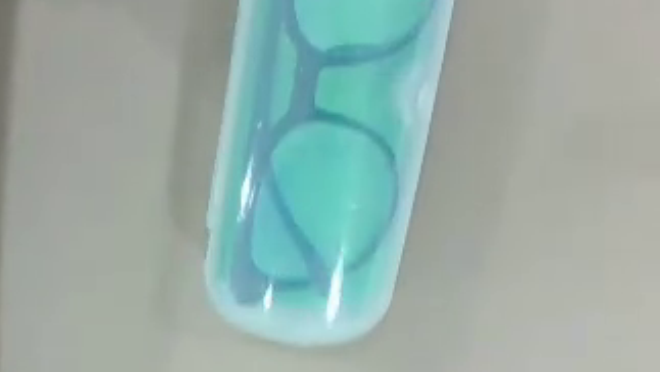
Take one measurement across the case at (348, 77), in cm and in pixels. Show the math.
Physical size ≈ 6.2 cm
Edges: (232, 59), (436, 92)
Size in pixels = √((436 - 232)² + (92 - 59)²) = 207 px
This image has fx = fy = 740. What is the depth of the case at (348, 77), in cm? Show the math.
Depth = focal length × physical size / size in pixels = 740 × 6.2 / 207 = 22.2 cm
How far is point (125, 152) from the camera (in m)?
0.239
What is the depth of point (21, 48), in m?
0.229
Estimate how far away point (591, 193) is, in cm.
24.0
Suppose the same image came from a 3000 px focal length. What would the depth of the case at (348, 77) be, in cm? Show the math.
Depth = focal length × physical size / size in pixels = 3000 × 6.2 / 207 = 89.9 cm
